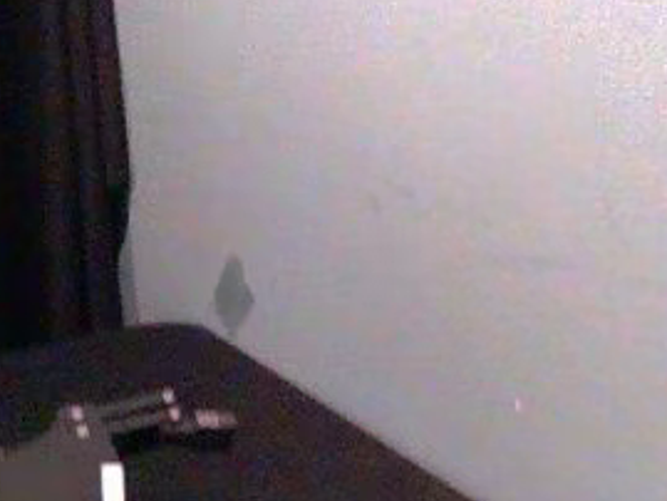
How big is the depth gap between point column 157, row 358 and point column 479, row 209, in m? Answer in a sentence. With point column 479, row 209 set to zero depth, point column 157, row 358 sits at 0.233 metres.
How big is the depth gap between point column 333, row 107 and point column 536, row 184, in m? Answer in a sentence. With point column 536, row 184 set to zero depth, point column 333, row 107 sits at 0.142 metres.
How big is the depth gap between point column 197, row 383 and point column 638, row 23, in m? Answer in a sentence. With point column 638, row 23 set to zero depth, point column 197, row 383 sits at 0.298 metres.
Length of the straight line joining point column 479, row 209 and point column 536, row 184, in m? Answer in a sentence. Between point column 479, row 209 and point column 536, row 184, the distance is 0.048 metres.
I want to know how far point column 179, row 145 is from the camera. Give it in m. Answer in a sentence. The image puts point column 179, row 145 at a depth of 0.884 metres.
